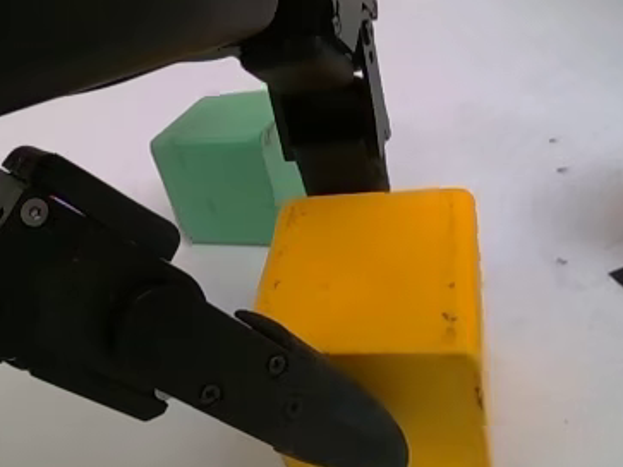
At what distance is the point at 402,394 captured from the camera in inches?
5.57

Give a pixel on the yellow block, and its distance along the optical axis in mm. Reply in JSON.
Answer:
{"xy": [385, 325], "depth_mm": 138}

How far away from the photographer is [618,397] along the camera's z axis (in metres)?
0.18

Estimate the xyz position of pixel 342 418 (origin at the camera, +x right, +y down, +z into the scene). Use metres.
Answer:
(0.005, 0.030, 0.114)

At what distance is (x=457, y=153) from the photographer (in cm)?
26.7

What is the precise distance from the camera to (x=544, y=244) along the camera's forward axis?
220mm

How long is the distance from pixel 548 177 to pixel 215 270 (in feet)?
0.40

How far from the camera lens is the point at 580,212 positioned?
228 millimetres

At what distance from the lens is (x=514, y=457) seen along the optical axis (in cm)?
16.9

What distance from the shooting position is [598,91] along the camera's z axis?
28.2 centimetres

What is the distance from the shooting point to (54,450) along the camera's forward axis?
0.631 feet

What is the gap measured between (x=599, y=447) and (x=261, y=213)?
123mm

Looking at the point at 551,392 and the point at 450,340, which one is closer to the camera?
the point at 450,340

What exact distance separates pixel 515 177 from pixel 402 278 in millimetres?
117

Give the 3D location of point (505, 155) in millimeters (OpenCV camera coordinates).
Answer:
(71, -29, 258)

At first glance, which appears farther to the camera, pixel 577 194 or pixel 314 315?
pixel 577 194

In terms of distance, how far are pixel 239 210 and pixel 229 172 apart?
1.7 centimetres
